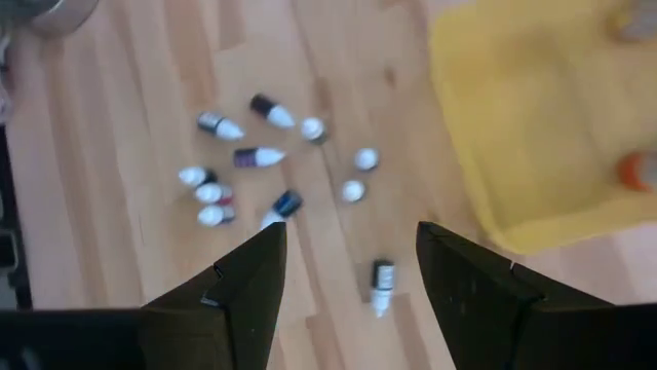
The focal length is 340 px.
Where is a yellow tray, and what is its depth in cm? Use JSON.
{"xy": [546, 87], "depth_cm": 29.3}
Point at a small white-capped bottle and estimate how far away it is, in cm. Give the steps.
Location: (384, 266)
Edge pixels: (380, 317), (385, 259)
Size in the image = √((385 - 380)² + (317 - 259)²) = 58 px
Physical size ≈ 5.1 cm
Distance from the camera = focal length × physical size / size in the image = 340 × 5.1 / 58 = 29.9 cm
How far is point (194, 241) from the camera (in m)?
0.344
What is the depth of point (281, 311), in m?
0.322
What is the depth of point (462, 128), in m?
0.304
